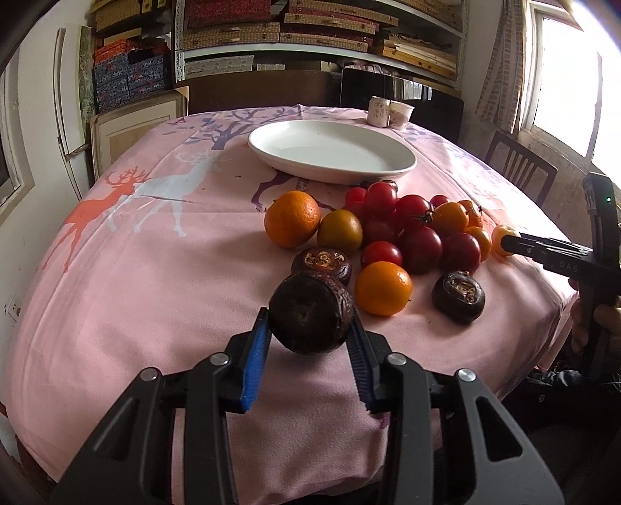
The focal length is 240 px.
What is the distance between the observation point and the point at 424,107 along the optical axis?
4.014ft

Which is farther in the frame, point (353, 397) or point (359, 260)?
point (359, 260)

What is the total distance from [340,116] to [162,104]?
40.14 inches

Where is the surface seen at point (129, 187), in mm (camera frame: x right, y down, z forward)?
(-254, -97, 262)

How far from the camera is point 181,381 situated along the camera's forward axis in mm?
66

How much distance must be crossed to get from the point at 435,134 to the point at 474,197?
422 millimetres

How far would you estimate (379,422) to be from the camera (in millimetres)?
92

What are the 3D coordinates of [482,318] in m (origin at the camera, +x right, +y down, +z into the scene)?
(0.135, 0.048, 0.143)

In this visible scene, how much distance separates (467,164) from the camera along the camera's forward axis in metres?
0.450

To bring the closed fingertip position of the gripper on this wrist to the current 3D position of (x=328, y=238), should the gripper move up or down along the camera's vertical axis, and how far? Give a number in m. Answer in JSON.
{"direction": "up", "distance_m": 0.048}

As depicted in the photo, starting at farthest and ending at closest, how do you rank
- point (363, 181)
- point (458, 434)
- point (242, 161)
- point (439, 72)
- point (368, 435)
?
point (439, 72) → point (242, 161) → point (363, 181) → point (368, 435) → point (458, 434)

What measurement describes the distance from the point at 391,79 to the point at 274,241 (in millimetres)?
1479

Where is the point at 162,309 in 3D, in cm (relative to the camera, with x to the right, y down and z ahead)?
(-9.9, 3.6, 13.9)

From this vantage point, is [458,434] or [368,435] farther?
[368,435]

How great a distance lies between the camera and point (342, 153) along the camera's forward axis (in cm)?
37.1

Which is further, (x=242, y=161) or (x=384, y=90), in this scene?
(x=384, y=90)

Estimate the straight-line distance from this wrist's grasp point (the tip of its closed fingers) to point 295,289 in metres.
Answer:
0.032

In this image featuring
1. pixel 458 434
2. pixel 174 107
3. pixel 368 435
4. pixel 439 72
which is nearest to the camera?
pixel 458 434

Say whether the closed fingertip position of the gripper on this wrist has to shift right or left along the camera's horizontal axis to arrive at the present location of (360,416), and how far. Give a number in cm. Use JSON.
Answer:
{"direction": "right", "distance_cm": 2.6}

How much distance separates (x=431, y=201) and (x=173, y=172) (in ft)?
1.159

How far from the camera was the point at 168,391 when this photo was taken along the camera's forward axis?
0.060 m

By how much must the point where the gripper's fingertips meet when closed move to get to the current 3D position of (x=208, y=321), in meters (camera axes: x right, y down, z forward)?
(-0.063, 0.007, 0.008)

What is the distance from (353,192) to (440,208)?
0.090 m

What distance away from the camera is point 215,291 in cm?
15.9

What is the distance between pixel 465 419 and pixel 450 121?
6.159 feet

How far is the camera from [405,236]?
0.184 m

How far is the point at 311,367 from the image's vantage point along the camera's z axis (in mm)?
117
